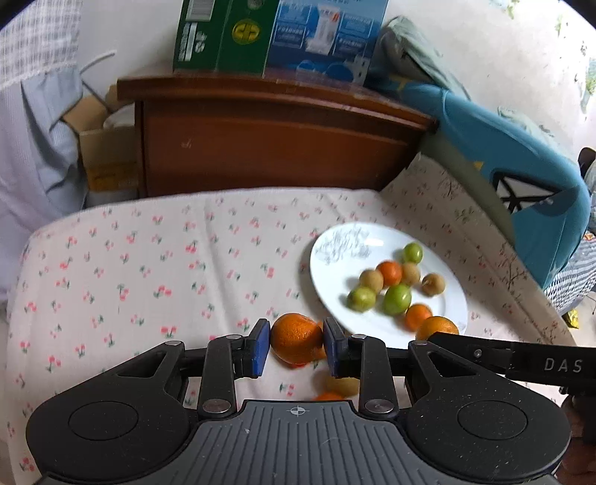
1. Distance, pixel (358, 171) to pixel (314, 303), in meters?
As the crow flies, pixel (358, 171) to pixel (314, 303) is 0.272 meters.
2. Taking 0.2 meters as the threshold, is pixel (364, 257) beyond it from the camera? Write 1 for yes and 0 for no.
1
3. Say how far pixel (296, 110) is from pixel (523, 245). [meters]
Pixel (296, 110) and pixel (523, 245) sit about 0.361 meters from each other.
